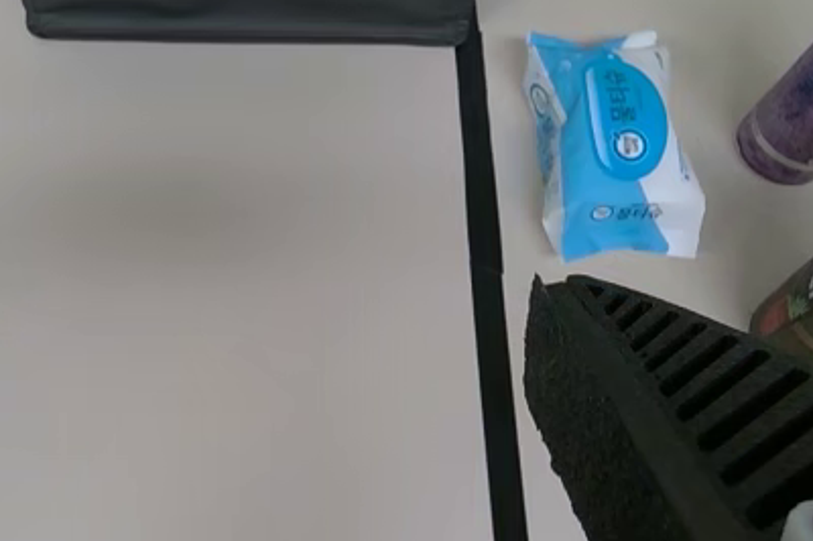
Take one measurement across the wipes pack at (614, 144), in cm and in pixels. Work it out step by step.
True span: about 12.6 cm
Edges: (600, 44), (629, 249)
Span in the image = sqrt((629 - 600)^2 + (249 - 44)^2) = 207 px
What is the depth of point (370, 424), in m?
0.434
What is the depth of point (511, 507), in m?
0.417
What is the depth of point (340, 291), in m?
0.466
